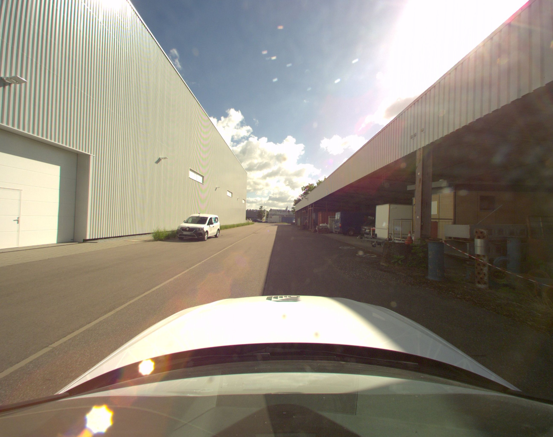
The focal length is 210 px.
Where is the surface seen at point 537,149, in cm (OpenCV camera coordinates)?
(1196, -313, 963)

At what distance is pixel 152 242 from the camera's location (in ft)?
39.4

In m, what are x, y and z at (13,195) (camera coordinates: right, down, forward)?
(-10.34, -0.84, 8.01)

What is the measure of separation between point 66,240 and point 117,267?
6.55 metres

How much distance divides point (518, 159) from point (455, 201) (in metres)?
7.32

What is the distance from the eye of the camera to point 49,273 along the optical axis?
5446mm

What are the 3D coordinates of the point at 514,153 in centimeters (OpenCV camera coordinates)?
(1180, -314, 1042)

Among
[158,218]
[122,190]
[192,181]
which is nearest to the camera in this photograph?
[122,190]

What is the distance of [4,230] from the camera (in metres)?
7.79

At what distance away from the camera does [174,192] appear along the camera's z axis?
19053mm

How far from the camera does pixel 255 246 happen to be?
12.0m

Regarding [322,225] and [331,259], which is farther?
[322,225]

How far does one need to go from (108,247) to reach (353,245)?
1254 centimetres

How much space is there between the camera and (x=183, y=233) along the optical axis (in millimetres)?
13042

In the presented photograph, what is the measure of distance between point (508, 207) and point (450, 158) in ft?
17.1

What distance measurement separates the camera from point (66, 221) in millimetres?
10035

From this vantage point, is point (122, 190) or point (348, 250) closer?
point (348, 250)

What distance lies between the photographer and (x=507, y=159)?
1116 cm

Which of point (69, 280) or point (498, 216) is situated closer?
point (69, 280)

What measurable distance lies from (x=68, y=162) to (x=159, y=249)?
20.2 ft

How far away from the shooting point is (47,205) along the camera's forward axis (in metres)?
9.19

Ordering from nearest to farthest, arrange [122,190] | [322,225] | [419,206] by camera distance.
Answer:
[419,206], [122,190], [322,225]

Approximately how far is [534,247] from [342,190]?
2215 centimetres
